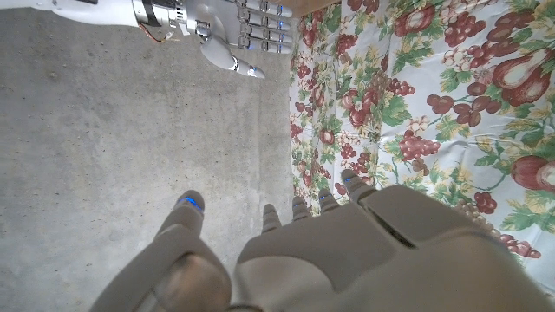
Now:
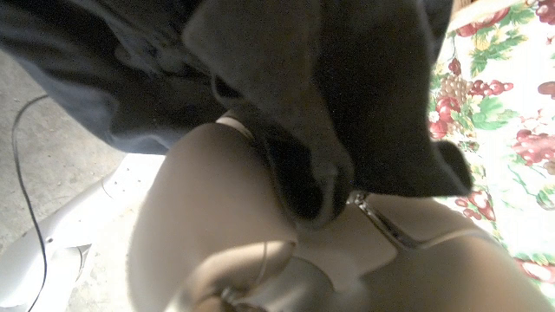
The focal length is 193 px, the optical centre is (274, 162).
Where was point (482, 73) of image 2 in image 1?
[399, 73]
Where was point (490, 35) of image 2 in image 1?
[413, 40]
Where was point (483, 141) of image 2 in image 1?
[383, 133]
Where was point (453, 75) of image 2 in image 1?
[381, 71]
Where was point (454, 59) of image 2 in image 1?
[386, 56]
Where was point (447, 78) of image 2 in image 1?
[376, 73]
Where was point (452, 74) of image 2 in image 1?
[381, 69]
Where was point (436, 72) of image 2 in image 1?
[371, 65]
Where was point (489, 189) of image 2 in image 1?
[376, 175]
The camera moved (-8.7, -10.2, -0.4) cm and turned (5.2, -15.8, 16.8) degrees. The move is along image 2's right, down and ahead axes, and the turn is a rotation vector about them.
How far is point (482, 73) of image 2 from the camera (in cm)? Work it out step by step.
Same point in image 1: (399, 73)
Lens distortion: small, but non-square pixels can throw off triangulation
Estimated depth ≈ 46.3 cm
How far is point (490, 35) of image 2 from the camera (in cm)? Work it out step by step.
Same point in image 1: (413, 40)
Lens distortion: small, but non-square pixels can throw off triangulation
Estimated depth ≈ 43.4 cm
